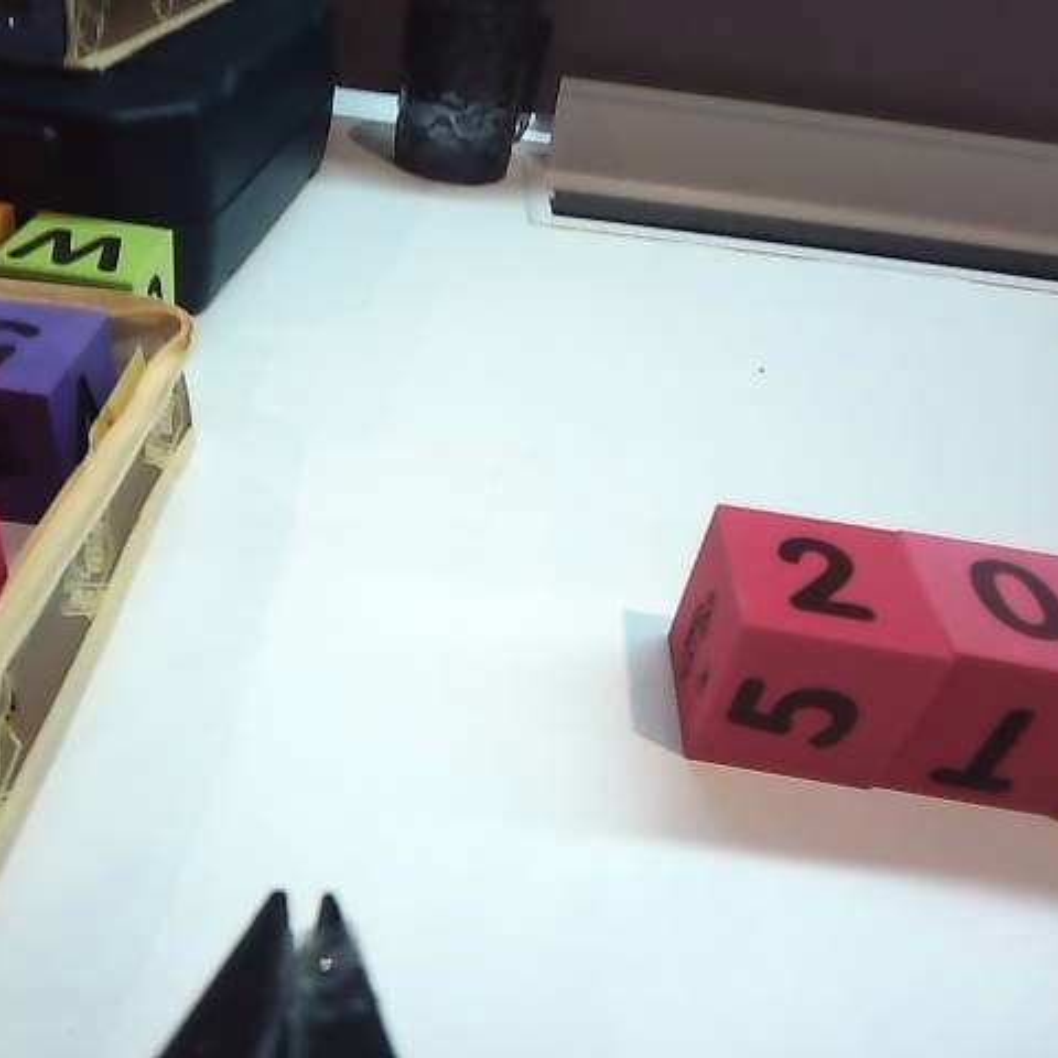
Q1. From the point of view of a person staring straight into this camera, is the red block at (999,739) toward their left or right?
Options: left | right
A1. left

Q2. Which way does the red block at (999,739) slide in the picture if it's pulled toward the pinkish-red block at (807,644), right or left?
Options: left | right
A2. left

